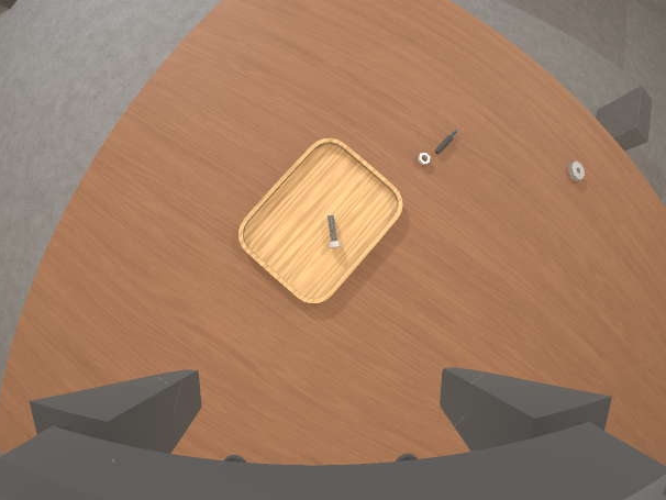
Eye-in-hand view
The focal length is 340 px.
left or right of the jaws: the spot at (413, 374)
Right, I think.
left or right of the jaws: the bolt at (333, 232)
Right, I think.
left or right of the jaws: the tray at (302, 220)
Left, I think.
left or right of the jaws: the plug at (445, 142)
Right, I think.
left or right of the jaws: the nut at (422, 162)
Right, I think.
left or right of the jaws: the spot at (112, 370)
Left, I think.
